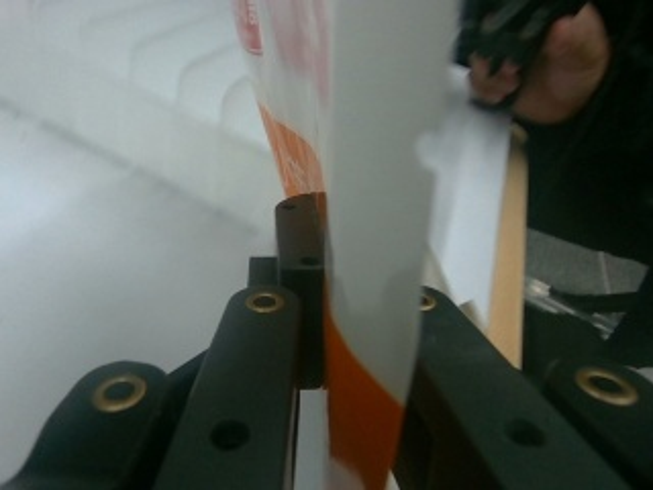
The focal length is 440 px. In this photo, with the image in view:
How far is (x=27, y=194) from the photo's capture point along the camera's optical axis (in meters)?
0.19

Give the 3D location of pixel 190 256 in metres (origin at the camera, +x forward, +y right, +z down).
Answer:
(0.193, -0.061, 0.005)

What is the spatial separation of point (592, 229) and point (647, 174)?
0.07m

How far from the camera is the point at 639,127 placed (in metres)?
0.36

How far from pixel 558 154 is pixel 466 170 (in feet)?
0.35

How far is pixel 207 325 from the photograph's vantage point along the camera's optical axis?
17.0 centimetres

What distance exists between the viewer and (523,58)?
1.012ft

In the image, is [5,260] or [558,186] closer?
[5,260]

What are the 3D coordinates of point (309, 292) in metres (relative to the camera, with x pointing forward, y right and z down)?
(0.089, -0.004, 0.010)

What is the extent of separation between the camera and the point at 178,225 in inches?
7.99

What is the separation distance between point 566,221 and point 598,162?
68mm

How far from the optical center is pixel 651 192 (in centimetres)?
37.6

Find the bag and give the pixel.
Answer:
[374, 205]

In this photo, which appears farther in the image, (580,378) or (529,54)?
(529,54)

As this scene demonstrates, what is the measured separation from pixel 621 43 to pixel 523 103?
2.76 inches

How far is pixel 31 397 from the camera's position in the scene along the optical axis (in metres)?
0.13

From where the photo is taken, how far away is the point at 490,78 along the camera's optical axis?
1.149ft
